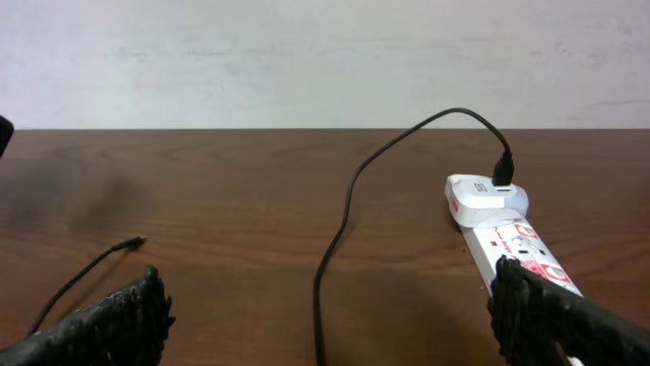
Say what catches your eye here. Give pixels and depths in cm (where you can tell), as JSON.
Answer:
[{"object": "pale wall", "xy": [304, 61], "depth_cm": 56.3}, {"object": "cable", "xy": [343, 221]}]

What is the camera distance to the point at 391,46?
1.773 ft

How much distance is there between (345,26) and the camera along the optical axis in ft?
1.740

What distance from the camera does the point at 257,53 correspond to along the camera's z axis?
562mm

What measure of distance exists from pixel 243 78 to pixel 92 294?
40.7cm

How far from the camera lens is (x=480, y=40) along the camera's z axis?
1.723 feet

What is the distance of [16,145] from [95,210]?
363 millimetres

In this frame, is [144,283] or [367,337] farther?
[367,337]

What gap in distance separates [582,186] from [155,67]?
691 mm

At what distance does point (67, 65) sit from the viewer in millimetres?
598

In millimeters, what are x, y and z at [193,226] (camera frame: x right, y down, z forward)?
(-152, 53, 392)

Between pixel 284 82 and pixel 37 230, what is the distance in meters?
0.411

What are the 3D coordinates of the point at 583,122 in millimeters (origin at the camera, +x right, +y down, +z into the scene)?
(464, -104, 578)

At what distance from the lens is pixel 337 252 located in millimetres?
343

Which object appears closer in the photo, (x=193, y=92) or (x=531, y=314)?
(x=531, y=314)

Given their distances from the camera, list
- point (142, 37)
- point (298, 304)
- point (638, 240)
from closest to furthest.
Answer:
point (298, 304) → point (638, 240) → point (142, 37)

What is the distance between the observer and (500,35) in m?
0.519

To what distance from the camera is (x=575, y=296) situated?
7.2cm
